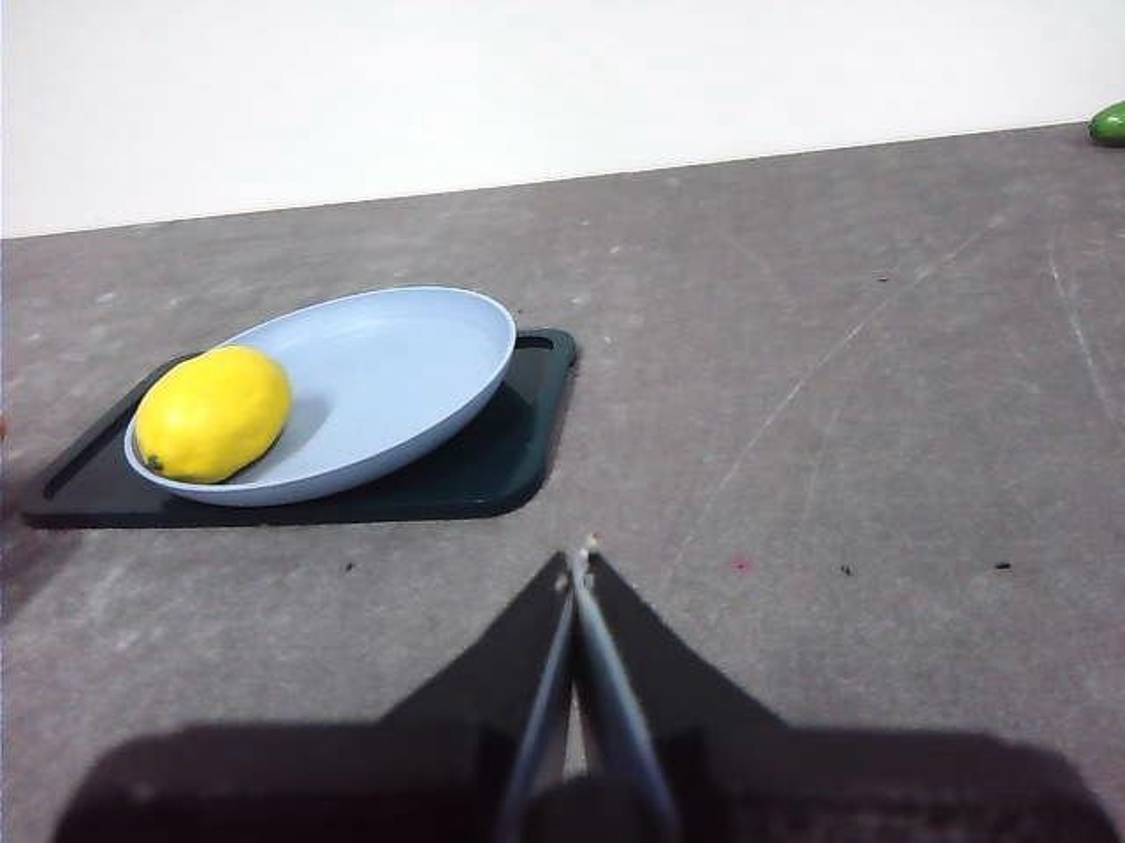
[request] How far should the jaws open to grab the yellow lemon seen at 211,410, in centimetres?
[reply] Approximately 7.5 cm.
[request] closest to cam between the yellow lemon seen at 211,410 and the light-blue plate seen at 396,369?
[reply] The yellow lemon sits closer.
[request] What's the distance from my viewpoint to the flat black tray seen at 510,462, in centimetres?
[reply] The depth is 36.9 cm.
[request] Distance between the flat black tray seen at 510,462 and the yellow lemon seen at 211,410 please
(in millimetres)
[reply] The distance is about 135 mm.
